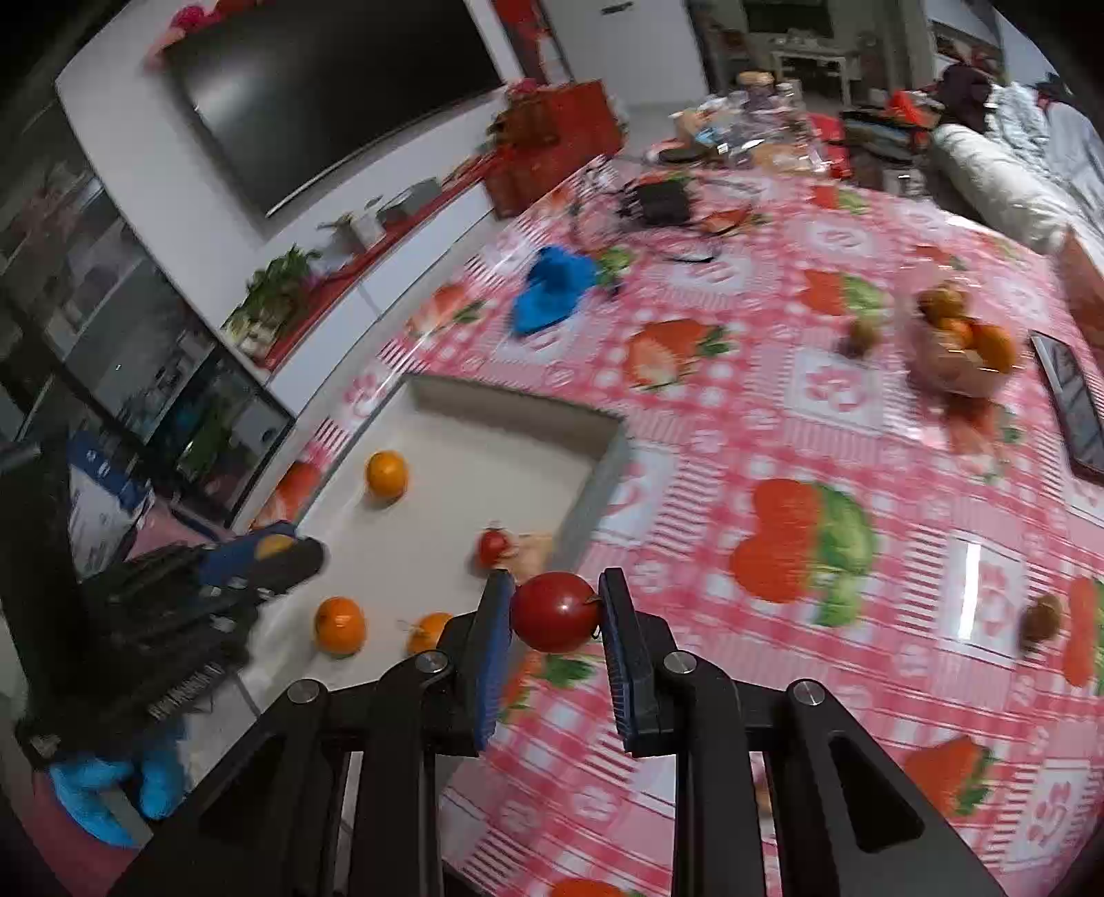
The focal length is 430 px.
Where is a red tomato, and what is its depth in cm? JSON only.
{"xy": [556, 611], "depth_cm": 10.7}
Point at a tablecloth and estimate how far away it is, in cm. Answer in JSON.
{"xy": [794, 415], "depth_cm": 24.3}
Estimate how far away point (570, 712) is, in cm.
19.1
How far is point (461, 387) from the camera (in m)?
0.310
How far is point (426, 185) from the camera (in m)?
1.643
